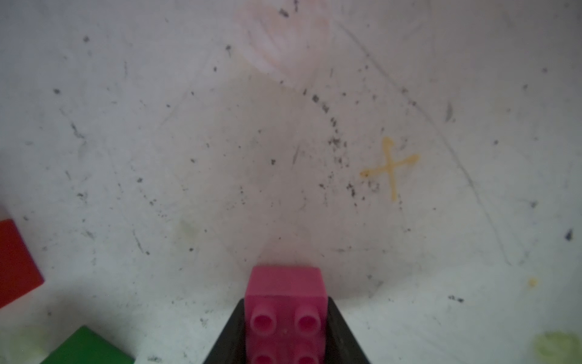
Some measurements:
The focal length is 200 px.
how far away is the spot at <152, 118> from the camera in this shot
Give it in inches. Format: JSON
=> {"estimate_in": 3.3}
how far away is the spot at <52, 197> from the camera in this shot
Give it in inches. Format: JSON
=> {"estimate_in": 3.5}
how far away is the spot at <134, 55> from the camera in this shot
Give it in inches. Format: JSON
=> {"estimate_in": 3.1}
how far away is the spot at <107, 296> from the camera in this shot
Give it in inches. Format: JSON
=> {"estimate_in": 3.9}
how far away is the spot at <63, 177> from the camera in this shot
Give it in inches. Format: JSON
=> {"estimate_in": 3.5}
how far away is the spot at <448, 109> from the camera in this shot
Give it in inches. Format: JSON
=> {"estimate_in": 3.4}
